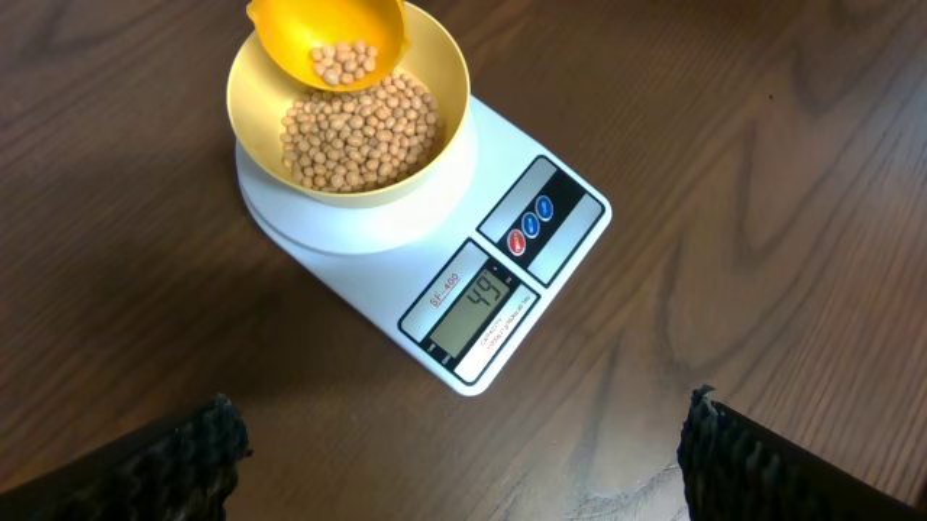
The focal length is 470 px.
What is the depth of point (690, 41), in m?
0.359
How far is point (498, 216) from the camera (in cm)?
28.5
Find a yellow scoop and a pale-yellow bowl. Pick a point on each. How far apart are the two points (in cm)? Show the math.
Yellow scoop: at (326, 36), depth ≈ 25.8 cm
Pale-yellow bowl: at (442, 87), depth ≈ 26.4 cm
Difference across the image ≈ 6.9 cm
Depth difference = 26.4 - 25.8 = 0.6 cm
Total distance = sqrt(difference across the image^2 + depth difference^2) = sqrt(6.9^2 + 0.6^2) = 6.9 cm
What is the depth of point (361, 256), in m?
0.269
